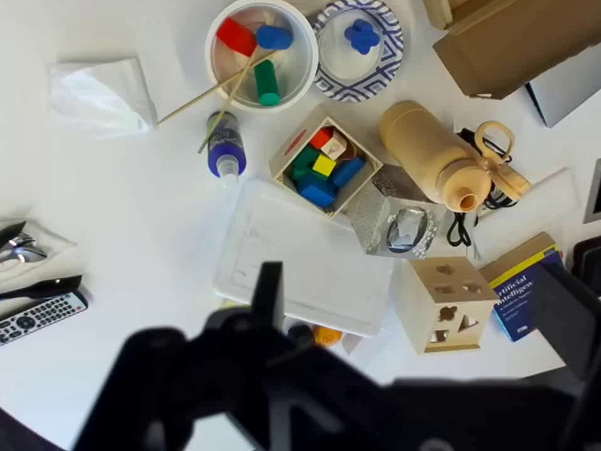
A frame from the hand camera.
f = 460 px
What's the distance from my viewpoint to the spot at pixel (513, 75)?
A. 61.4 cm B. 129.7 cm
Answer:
A. 61.4 cm
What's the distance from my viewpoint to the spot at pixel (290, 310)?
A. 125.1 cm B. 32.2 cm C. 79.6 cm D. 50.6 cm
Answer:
C. 79.6 cm
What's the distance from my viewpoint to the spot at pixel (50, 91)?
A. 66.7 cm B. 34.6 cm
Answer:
A. 66.7 cm
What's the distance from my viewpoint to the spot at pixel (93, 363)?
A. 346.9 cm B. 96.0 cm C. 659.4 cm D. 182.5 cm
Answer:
B. 96.0 cm
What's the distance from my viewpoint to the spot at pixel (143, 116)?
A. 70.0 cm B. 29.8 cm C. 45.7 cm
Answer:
A. 70.0 cm
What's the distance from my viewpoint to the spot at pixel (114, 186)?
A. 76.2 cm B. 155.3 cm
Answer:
A. 76.2 cm
